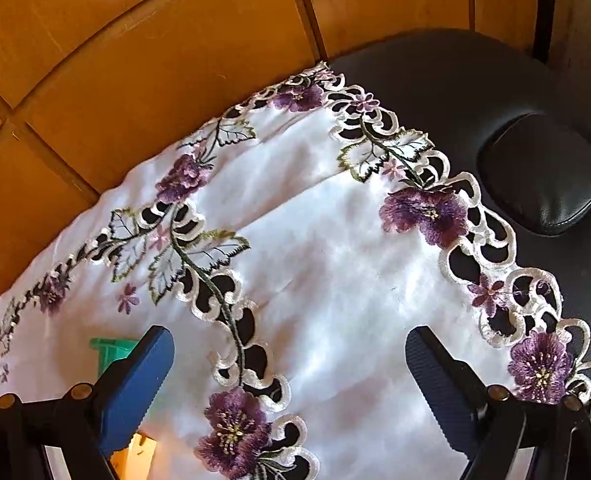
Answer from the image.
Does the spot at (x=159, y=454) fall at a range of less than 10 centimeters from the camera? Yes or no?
No.

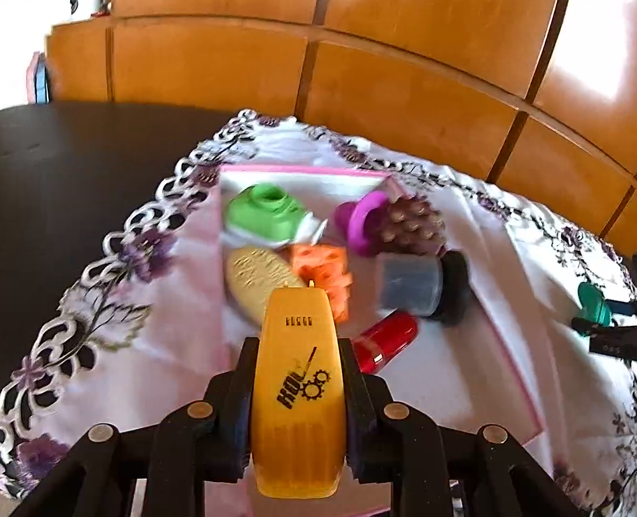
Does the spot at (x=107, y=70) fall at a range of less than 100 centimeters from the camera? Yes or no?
Yes.

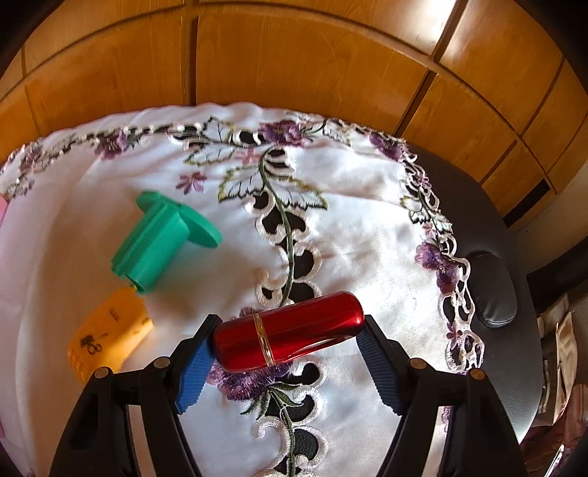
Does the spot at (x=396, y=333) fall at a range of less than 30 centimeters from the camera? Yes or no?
Yes.

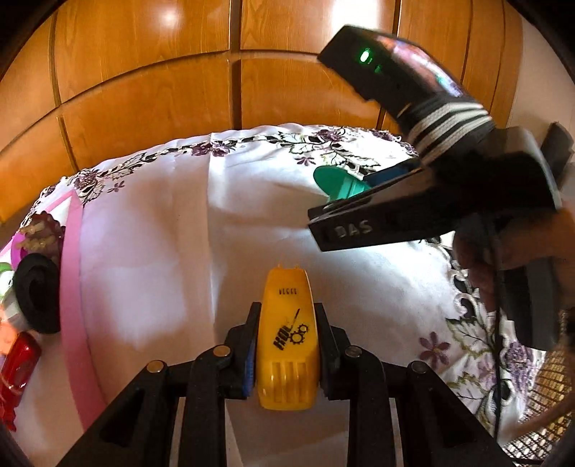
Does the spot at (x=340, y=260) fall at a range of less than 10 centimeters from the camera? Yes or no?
No.

